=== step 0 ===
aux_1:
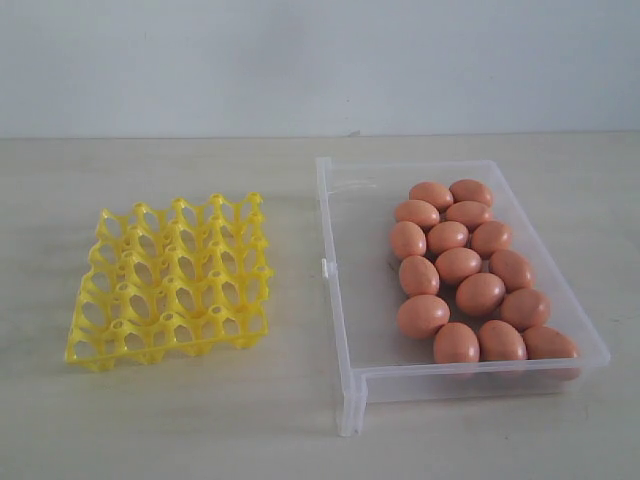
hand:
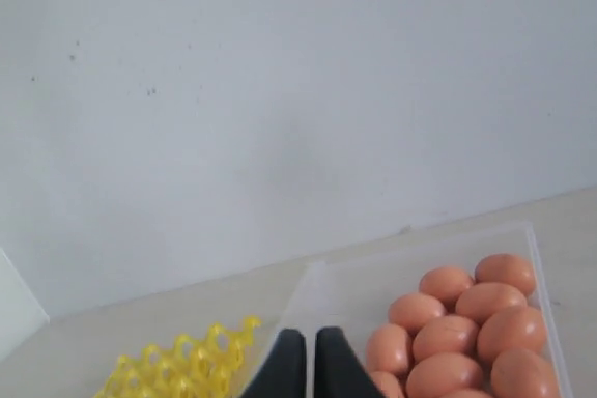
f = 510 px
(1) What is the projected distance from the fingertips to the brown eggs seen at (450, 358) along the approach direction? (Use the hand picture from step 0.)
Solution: 234mm.
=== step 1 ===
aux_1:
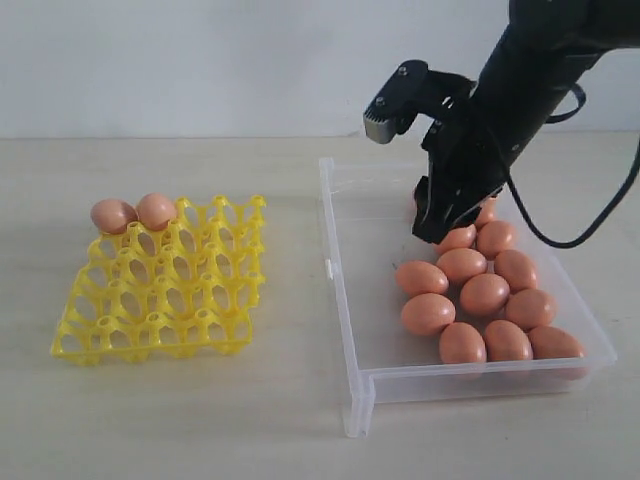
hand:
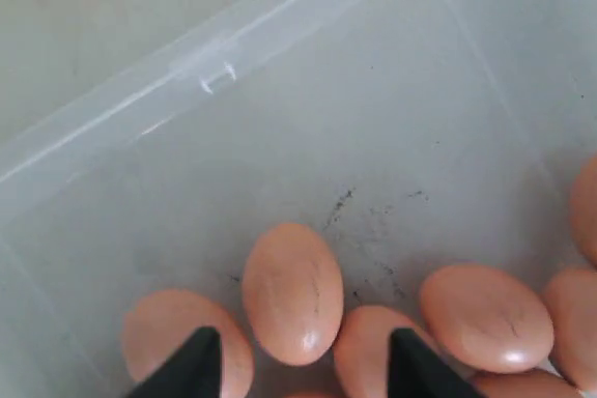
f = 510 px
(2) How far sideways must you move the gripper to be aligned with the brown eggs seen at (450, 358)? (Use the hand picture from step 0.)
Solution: 109mm to the right.
